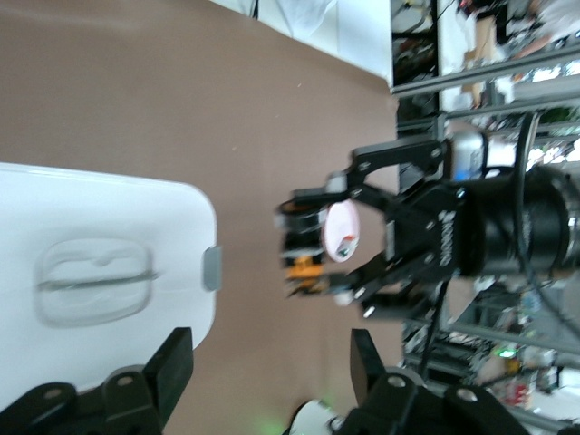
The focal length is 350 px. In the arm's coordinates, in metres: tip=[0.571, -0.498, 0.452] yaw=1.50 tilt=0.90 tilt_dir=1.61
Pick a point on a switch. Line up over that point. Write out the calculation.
Switch: pixel (306, 269)
Where the gripper would land: (52, 286)
Error right in the picture ≈ 0.105 m
Error up in the picture ≈ 0.023 m
Picture right, in the arm's axes = (cos(yaw), sin(yaw)) = (cos(1.50), sin(1.50)) = (0.071, 0.997)
Picture up, in the arm's axes = (-sin(yaw), cos(yaw)) = (-0.997, 0.071)
Move = error right × picture right + error up × picture up = 0.105 × (0.071, 0.997) + 0.023 × (-0.997, 0.071) = (-0.015, 0.106) m
Target = tip + move = (0.571, -0.498) + (-0.015, 0.106) = (0.556, -0.392) m
Distance to move = √((-0.015)² + 0.106²) = 0.107 m
Lined up to begin with (within 0.02 m)? 0.107 ≥ 0.02, so no
